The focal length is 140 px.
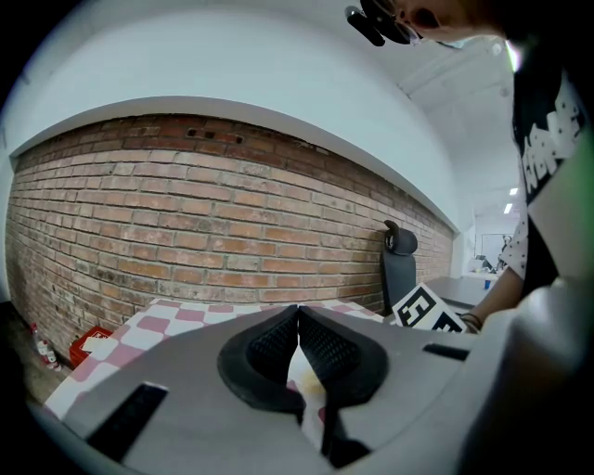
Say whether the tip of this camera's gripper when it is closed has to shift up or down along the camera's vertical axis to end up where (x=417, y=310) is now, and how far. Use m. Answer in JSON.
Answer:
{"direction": "down", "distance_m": 0.037}

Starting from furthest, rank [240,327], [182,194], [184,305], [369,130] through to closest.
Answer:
[369,130]
[182,194]
[184,305]
[240,327]

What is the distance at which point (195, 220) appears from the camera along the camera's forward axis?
16.25 inches

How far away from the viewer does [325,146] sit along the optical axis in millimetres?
540

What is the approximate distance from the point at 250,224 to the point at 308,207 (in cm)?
24.5

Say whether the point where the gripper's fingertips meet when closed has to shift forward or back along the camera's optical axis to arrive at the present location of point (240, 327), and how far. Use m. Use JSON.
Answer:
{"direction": "back", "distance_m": 0.038}

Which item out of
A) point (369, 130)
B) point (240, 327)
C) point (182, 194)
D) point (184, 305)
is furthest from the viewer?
point (369, 130)

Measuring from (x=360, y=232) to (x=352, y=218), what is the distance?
89 mm

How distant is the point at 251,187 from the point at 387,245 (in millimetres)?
738

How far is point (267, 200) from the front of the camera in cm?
50.7

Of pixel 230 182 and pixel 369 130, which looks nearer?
pixel 230 182

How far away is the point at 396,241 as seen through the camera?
0.557 m

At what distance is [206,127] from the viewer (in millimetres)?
411

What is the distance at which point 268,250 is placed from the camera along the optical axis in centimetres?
50.7

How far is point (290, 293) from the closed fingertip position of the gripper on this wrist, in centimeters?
45.9

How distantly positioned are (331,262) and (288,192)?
0.354 meters

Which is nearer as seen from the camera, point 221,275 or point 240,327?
point 240,327

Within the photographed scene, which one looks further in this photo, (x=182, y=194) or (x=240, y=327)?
(x=182, y=194)

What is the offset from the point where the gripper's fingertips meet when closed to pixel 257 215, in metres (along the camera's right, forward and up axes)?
(-0.150, 0.383, 0.133)

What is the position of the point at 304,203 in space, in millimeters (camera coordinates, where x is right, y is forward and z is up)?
(33, 564, 140)

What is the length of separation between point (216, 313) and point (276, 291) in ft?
0.734

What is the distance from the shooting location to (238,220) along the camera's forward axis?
18.45 inches

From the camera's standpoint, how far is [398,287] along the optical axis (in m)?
0.563

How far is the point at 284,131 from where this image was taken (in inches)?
18.68

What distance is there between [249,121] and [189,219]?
0.419 metres

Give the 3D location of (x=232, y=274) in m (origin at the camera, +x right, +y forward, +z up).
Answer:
(-0.225, 0.457, -0.128)

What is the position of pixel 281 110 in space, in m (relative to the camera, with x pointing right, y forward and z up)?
(-0.051, 0.380, 0.434)
